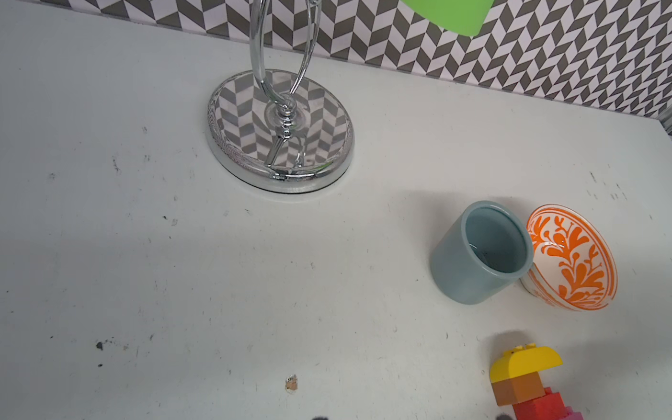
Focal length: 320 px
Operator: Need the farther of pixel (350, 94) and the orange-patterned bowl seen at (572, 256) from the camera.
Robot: I'd go with pixel (350, 94).
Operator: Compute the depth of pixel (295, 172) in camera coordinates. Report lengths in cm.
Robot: About 32.9 cm.
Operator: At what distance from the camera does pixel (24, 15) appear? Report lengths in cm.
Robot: The depth is 39.7 cm.
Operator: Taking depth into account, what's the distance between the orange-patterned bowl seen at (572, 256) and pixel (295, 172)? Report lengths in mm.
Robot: The distance is about 323 mm.
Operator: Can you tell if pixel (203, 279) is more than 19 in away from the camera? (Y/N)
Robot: N
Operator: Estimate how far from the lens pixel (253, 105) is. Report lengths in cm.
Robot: Close to 36.1 cm.
